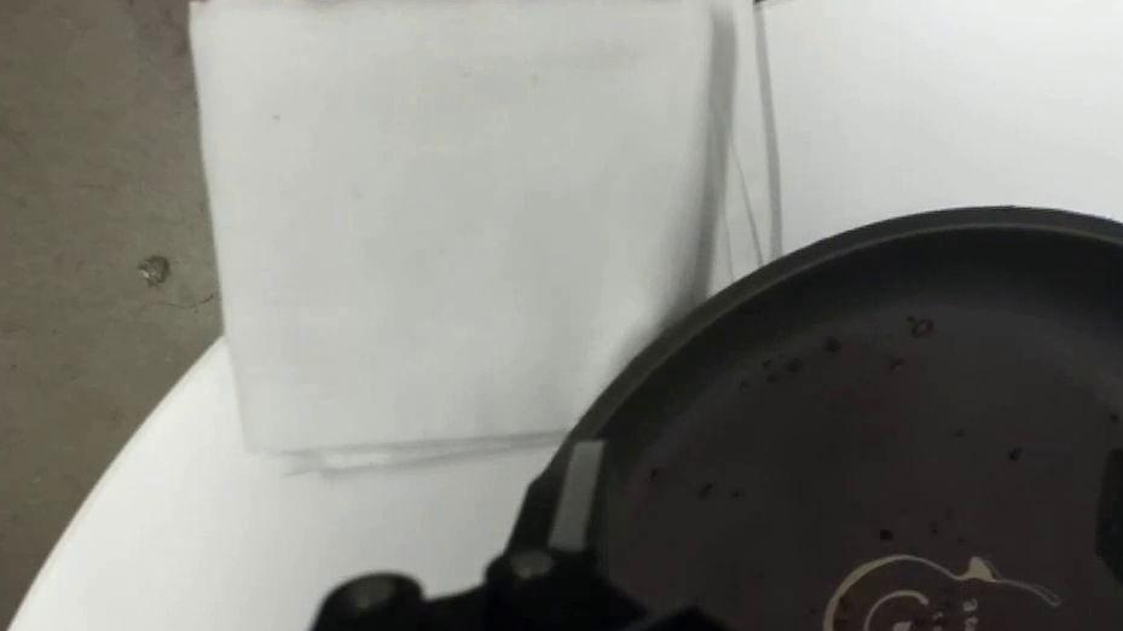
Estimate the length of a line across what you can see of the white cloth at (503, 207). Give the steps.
Real size ≈ 17.5 cm
Opposite edges: (215, 238), (770, 180)
Size in the image = √((770 - 215)² + (238 - 180)²) = 558 px
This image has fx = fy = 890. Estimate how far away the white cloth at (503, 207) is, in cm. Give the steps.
Distance from the camera = focal length · real size / size in the image = 890 · 17.5 / 558 = 27.9 cm
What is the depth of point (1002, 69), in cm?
30.6
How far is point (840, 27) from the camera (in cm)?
29.7
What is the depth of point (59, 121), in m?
0.89
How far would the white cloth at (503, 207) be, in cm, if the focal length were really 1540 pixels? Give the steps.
Distance from the camera = focal length · real size / size in the image = 1540 · 17.5 / 558 = 48.3 cm
